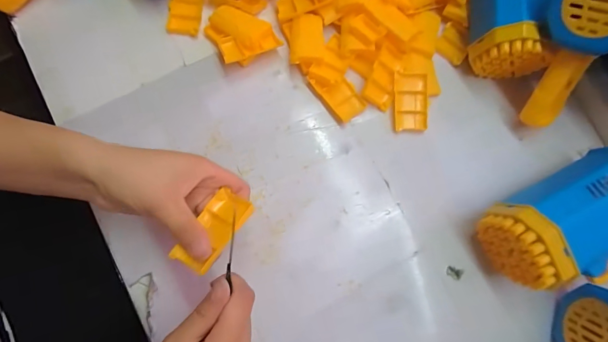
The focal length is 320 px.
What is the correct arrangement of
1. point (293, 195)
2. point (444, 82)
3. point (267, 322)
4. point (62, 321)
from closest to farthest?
point (267, 322)
point (293, 195)
point (444, 82)
point (62, 321)

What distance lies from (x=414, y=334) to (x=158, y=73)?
37.6 cm

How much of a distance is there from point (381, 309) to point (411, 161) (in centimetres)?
15.2

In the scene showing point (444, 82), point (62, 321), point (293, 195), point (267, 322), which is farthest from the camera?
point (62, 321)

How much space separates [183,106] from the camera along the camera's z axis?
34.8 centimetres

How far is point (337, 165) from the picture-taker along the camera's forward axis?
0.336 m

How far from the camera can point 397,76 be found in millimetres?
347

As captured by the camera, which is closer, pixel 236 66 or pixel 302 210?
pixel 302 210

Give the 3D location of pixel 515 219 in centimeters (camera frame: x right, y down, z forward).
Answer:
(17.8, 4.1, 26.7)

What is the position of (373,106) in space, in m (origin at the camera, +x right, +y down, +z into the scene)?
(0.077, -0.072, 0.352)

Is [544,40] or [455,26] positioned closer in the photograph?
[544,40]

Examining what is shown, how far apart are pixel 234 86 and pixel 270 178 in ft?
0.378

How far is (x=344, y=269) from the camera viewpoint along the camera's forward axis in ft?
1.018

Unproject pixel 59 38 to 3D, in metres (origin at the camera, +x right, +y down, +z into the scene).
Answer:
(-0.281, -0.152, 0.366)

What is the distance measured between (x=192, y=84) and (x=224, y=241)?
201 mm

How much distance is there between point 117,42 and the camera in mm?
368

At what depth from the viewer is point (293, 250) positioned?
31.1 centimetres

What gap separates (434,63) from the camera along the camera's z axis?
36.3 cm

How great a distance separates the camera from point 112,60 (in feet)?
1.182

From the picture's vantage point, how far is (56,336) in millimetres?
544

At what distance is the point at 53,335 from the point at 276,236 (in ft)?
1.667

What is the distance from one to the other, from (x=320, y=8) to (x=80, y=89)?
0.279m

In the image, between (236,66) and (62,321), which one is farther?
(62,321)
